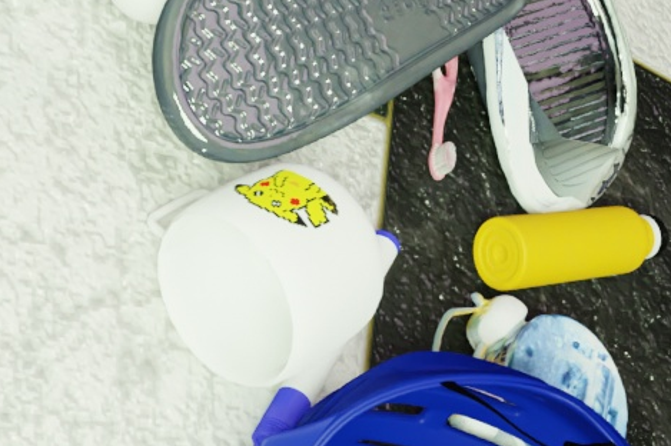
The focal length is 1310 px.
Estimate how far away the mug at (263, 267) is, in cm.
62.7
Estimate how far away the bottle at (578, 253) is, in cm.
81.0
